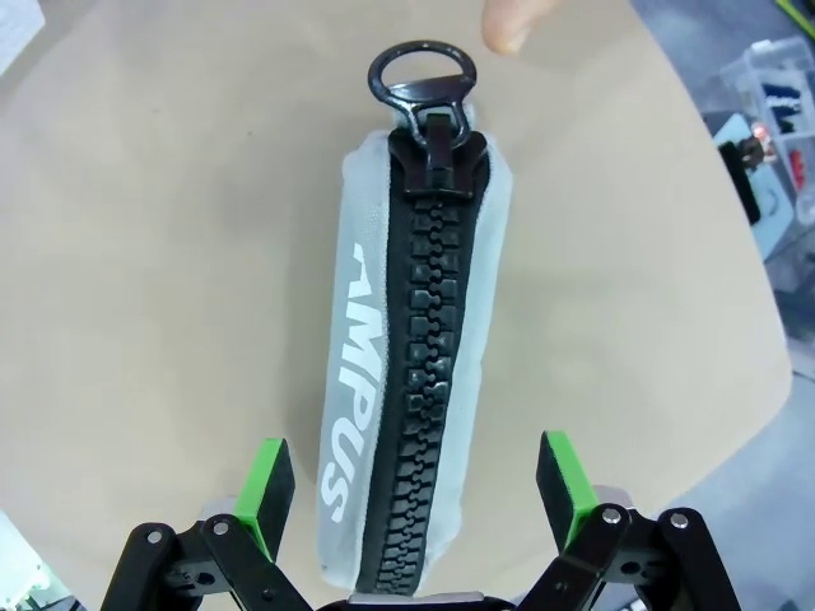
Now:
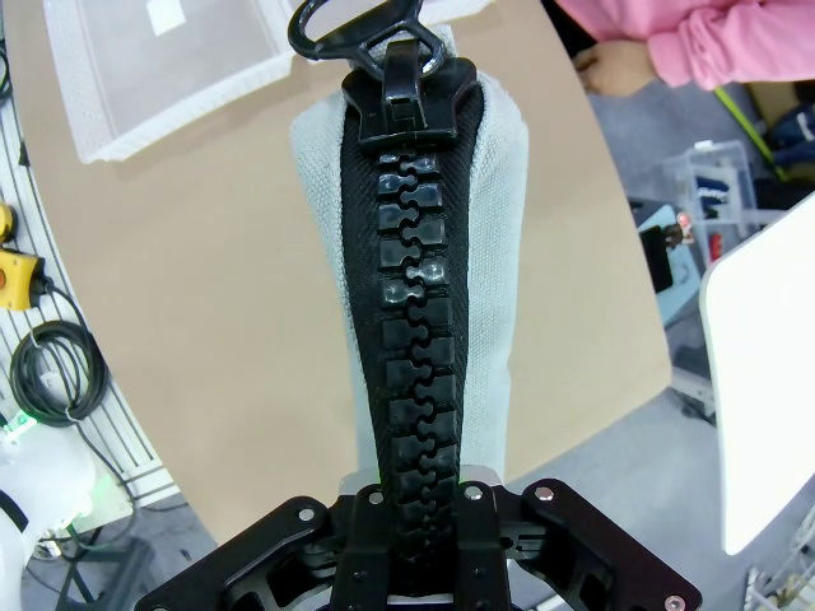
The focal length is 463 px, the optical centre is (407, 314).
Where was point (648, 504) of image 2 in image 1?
[750, 480]
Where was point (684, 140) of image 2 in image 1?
[738, 44]
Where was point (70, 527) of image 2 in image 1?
[29, 602]
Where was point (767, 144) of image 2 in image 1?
out of view
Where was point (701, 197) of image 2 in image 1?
[771, 108]
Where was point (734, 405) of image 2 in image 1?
out of view
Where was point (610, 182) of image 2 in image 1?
[633, 33]
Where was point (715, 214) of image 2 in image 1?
[790, 127]
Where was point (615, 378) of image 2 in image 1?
[698, 410]
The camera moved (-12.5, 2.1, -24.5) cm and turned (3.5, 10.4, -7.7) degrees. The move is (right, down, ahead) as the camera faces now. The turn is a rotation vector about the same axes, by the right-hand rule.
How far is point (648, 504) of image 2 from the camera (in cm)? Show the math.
In image 1: (750, 480)
Lens distortion: too large to triangulate
Depth ≈ 167.6 cm
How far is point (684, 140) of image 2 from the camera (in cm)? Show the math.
In image 1: (738, 44)
Lens distortion: too large to triangulate
Depth ≈ 147.1 cm
